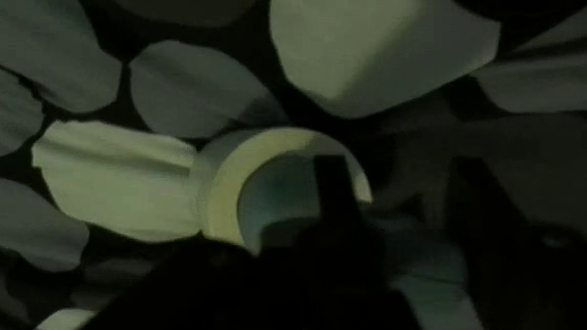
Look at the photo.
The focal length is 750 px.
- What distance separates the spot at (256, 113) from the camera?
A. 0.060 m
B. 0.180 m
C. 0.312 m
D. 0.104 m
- C.
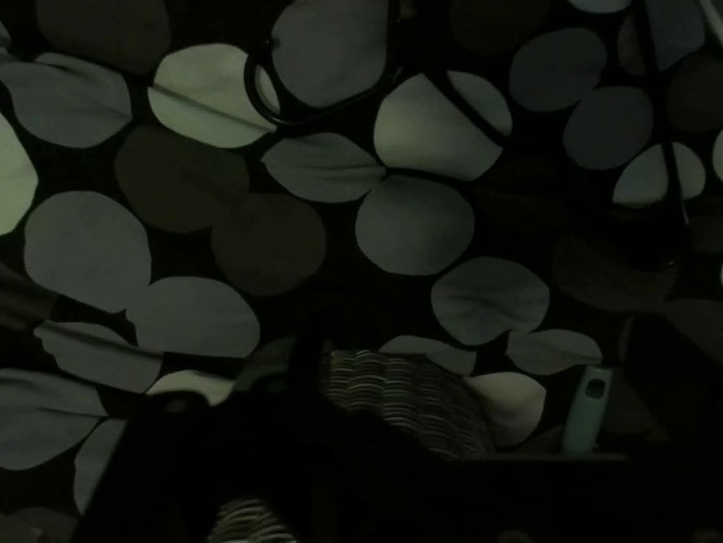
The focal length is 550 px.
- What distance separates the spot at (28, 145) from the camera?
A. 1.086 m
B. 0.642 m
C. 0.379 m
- C.
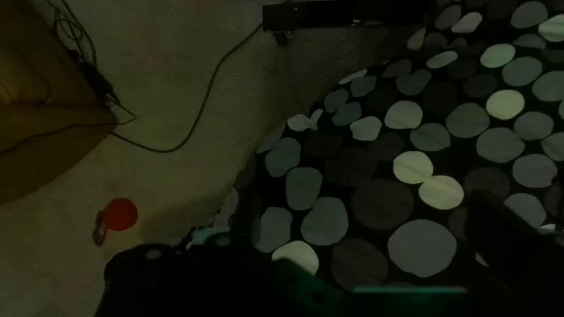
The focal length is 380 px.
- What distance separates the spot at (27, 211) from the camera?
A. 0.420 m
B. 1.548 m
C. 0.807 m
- B.
